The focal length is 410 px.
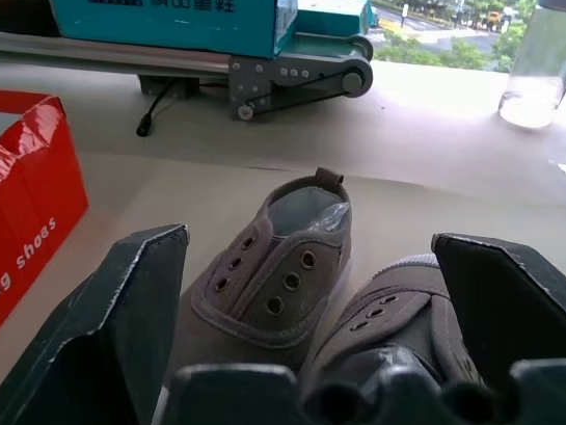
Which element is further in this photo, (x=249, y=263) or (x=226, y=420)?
(x=249, y=263)

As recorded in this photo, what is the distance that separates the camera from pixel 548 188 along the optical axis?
0.36m

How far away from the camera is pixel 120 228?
0.28 m

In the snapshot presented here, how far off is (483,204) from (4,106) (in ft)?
1.12

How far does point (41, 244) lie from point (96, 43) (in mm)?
242

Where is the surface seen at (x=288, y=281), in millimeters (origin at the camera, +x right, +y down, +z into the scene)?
(2, 30, 177)

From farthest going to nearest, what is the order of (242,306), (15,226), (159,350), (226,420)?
(15,226), (242,306), (159,350), (226,420)

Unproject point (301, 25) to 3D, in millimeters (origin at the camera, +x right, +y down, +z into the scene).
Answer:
(21, -207, 455)

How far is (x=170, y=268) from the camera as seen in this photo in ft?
0.28

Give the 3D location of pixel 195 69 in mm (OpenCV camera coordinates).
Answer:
(-82, -136, 389)

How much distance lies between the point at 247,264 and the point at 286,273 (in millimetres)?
19

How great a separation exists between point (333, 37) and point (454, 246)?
41.5 cm

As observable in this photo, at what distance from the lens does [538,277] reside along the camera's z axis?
0.221ft

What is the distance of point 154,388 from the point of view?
0.07 metres

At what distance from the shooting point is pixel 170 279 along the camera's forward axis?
86 millimetres

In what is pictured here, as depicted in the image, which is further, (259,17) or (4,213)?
(259,17)

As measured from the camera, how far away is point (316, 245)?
18.4cm

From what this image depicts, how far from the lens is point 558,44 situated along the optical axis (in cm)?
41.3

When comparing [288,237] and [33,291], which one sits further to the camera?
[33,291]

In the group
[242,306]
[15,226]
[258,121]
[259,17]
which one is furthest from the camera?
[258,121]

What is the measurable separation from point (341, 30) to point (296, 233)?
35.2 cm

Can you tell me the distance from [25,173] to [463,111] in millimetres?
463

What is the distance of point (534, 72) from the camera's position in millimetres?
432
